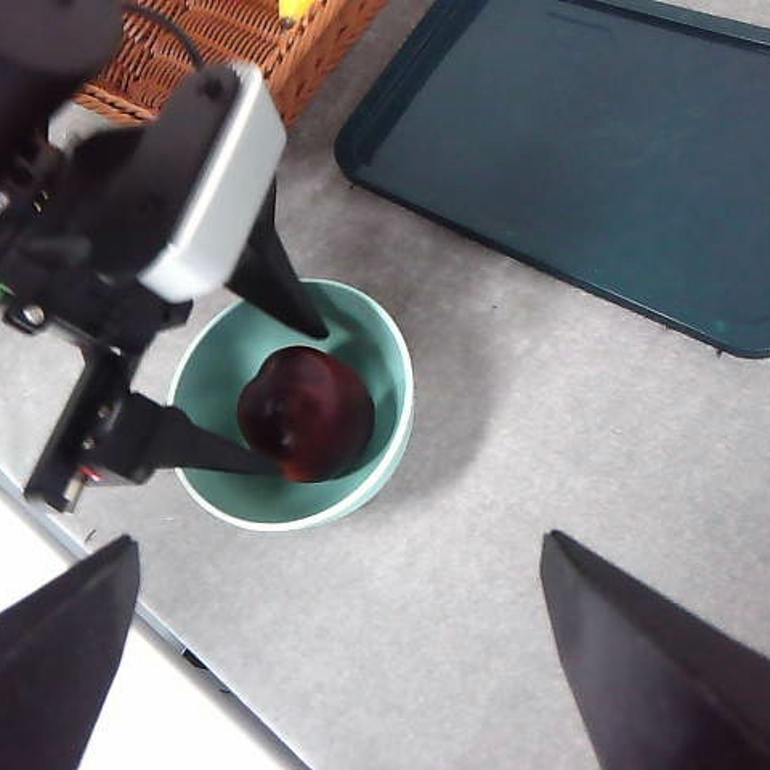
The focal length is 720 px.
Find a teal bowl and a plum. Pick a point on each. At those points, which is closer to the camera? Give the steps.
Teal bowl: pixel (225, 356), depth ≈ 35.2 cm
Plum: pixel (307, 405), depth ≈ 30.8 cm
Compare the depths: 30.8 < 35.2
Answer: plum
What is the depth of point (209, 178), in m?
0.185
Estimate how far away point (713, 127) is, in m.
0.360
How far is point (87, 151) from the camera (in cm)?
21.0
